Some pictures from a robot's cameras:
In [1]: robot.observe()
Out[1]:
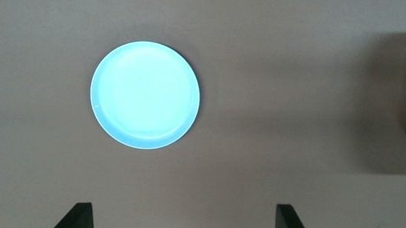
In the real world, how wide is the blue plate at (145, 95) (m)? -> Side to side, the width of the blue plate at (145, 95) is about 0.187 m.
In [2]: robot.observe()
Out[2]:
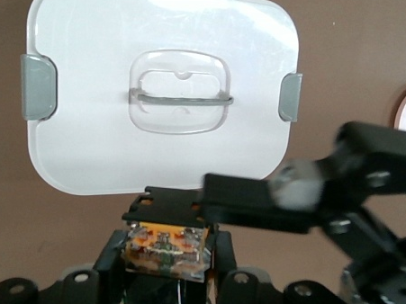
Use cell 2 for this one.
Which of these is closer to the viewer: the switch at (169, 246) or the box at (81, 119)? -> Comparing the switch at (169, 246) and the box at (81, 119), the smaller distance from the camera belongs to the switch.
